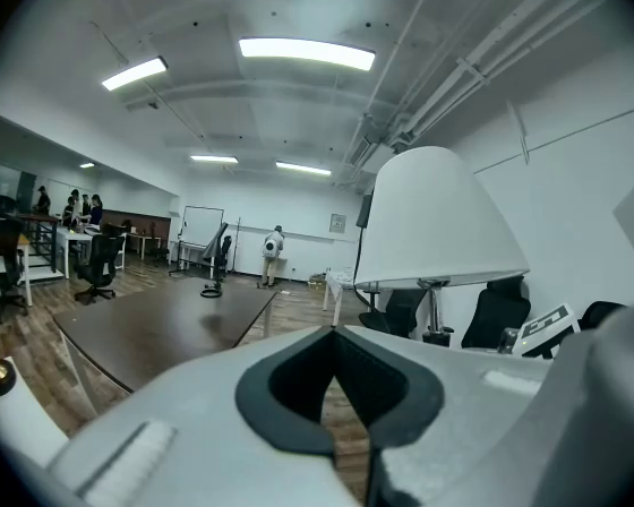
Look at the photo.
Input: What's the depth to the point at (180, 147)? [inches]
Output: In camera coordinates, the point at (180, 147) has a depth of 132.1 inches.
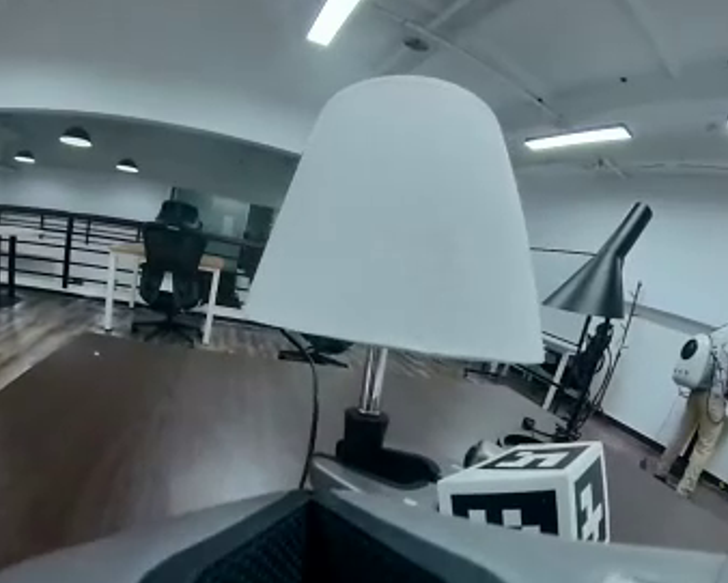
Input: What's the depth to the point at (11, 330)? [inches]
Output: In camera coordinates, the point at (11, 330) has a depth of 60.3 inches.
